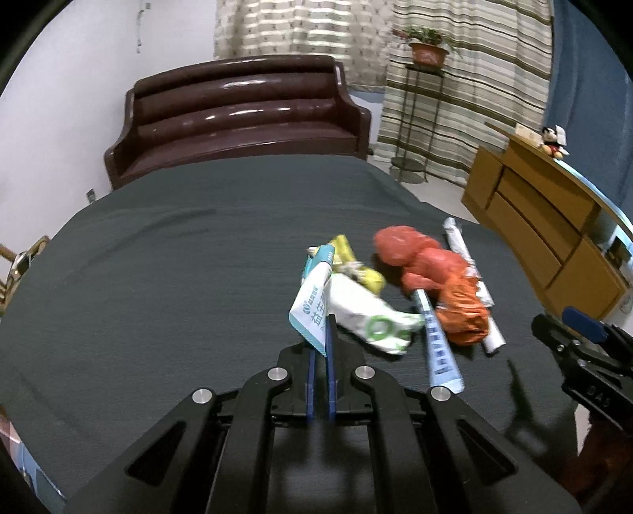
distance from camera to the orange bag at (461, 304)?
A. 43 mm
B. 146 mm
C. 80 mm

B

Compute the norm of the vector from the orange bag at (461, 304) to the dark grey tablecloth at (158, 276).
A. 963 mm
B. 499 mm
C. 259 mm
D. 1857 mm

C

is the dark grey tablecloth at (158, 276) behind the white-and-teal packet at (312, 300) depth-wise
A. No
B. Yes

B

